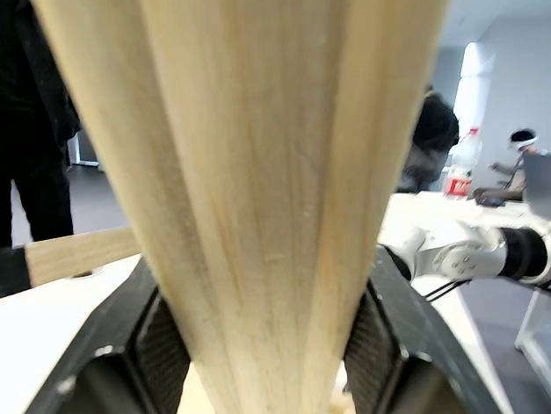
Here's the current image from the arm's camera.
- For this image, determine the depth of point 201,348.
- Roughly 0.065 meters.
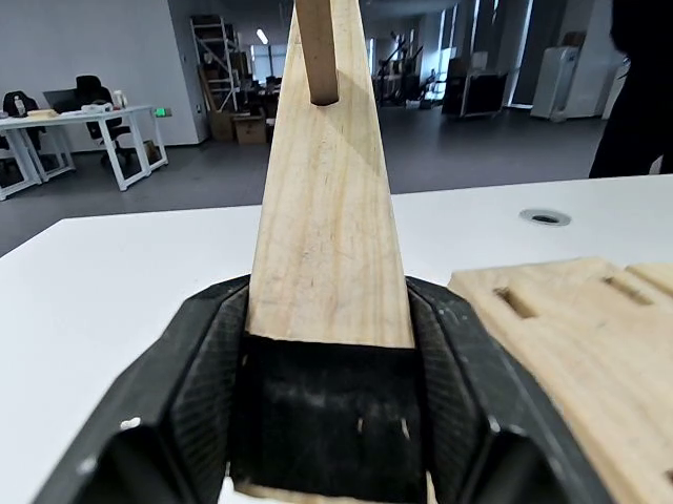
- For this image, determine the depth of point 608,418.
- Roughly 0.150 meters.
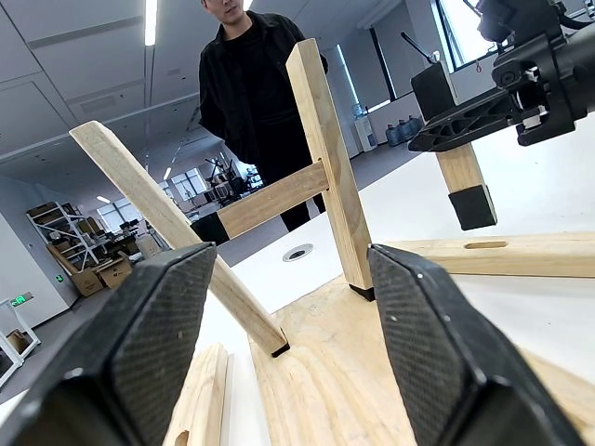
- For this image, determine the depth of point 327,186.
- Roughly 0.237 meters.
